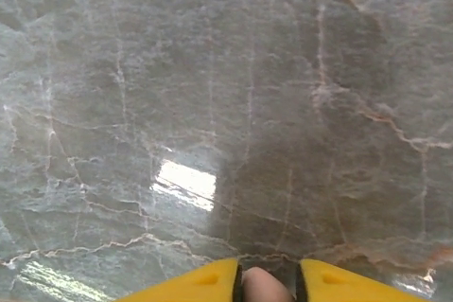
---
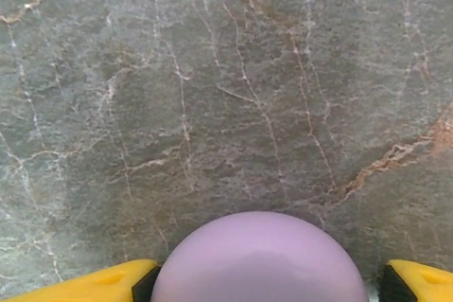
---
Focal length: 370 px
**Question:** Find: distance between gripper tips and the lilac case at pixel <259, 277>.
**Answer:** 19 mm

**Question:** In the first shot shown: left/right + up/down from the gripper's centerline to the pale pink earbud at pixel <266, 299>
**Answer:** 1 mm left; 1 mm down

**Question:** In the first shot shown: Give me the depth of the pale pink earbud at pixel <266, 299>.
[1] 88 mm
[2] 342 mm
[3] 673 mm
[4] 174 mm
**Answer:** 1

